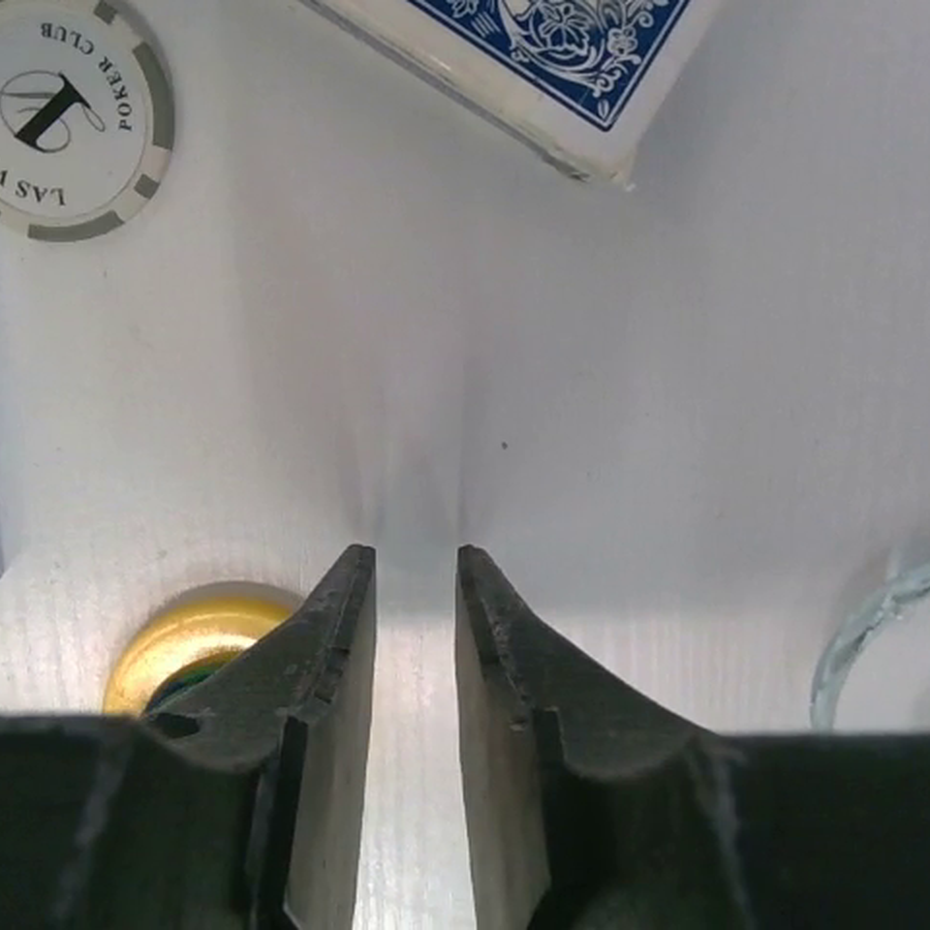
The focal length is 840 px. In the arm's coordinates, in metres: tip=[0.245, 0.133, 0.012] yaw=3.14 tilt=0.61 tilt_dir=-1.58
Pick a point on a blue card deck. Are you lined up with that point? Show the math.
Blue card deck: at (545, 61)
Going straight down, the gripper lands at: (414, 542)
Offset right in the image ≈ 0.019 m
Offset up in the image ≈ 0.081 m
Image right, in the arm's axes = (cos(yaw), sin(yaw)) = (cos(3.14), sin(3.14)) = (-1.000, 0.002)
Image up, in the arm's axes = (-sin(yaw), cos(yaw)) = (-0.002, -1.000)
Move = offset right * image right + offset up * image up = 0.019 * (-1.000, 0.002) + 0.081 * (-0.002, -1.000) = (-0.019, -0.081) m
Target = tip + move = (0.245, 0.133) + (-0.019, -0.081) = (0.226, 0.052) m
Length of the move = sqrt((-0.019)^2 + (-0.081)^2) = 0.083 m
Lined up (within 0.02 m)? 0.083 >= 0.02, so no
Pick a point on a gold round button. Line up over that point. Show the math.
Gold round button: at (186, 638)
Going straight down, the gripper lands at: (414, 542)
Offset right in the image ≈ -0.043 m
Offset up in the image ≈ -0.017 m
Image right, in the arm's axes = (cos(yaw), sin(yaw)) = (cos(3.14), sin(3.14)) = (-1.000, 0.002)
Image up, in the arm's axes = (-sin(yaw), cos(yaw)) = (-0.002, -1.000)
Move = offset right * image right + offset up * image up = -0.043 * (-1.000, 0.002) + (-0.017) * (-0.002, -1.000) = (0.043, 0.017) m
Target = tip + move = (0.245, 0.133) + (0.043, 0.017) = (0.288, 0.150) m
Length of the move = sqrt(0.043^2 + 0.017^2) = 0.046 m
Lined up already (within 0.02 m)? 0.046 >= 0.02, so no
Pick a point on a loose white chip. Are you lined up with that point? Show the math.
Loose white chip: at (45, 113)
Going straight down, the gripper lands at: (414, 542)
Offset right in the image ≈ -0.060 m
Offset up in the image ≈ 0.076 m
Image right, in the arm's axes = (cos(yaw), sin(yaw)) = (cos(3.14), sin(3.14)) = (-1.000, 0.002)
Image up, in the arm's axes = (-sin(yaw), cos(yaw)) = (-0.002, -1.000)
Move = offset right * image right + offset up * image up = -0.060 * (-1.000, 0.002) + 0.076 * (-0.002, -1.000) = (0.060, -0.076) m
Target = tip + move = (0.245, 0.133) + (0.060, -0.076) = (0.305, 0.057) m
Length of the move = sqrt(0.060^2 + (-0.076)^2) = 0.097 m
Lined up (within 0.02 m)? 0.097 >= 0.02, so no
